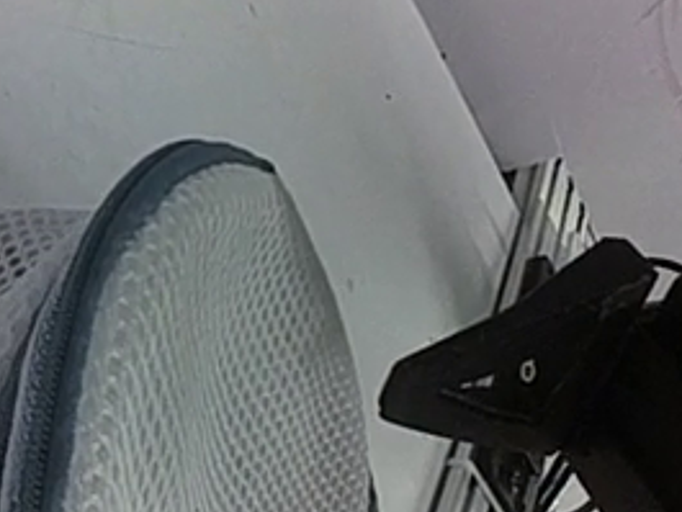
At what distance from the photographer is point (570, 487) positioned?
0.60 m

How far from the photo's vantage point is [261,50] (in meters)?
0.43

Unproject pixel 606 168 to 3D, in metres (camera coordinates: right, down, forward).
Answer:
(0.211, -0.069, 0.677)

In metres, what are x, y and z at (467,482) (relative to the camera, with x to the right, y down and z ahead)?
(0.075, 0.133, 0.505)

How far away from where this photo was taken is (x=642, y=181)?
0.68 meters

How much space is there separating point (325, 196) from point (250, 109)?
66 millimetres

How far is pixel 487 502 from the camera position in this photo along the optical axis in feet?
1.70

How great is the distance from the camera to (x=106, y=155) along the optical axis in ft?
1.07

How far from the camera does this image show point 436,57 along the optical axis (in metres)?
0.60

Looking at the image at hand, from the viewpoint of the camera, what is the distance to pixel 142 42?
35.4 cm

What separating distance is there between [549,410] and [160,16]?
0.779 feet

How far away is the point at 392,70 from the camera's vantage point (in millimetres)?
540

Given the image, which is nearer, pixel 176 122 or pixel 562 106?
pixel 176 122

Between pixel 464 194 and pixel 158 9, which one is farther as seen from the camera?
pixel 464 194

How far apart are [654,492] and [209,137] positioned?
0.24m

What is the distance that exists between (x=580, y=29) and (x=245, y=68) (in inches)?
11.78

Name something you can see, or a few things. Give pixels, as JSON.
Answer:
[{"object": "lid", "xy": [214, 484]}]

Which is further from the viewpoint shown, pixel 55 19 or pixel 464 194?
pixel 464 194
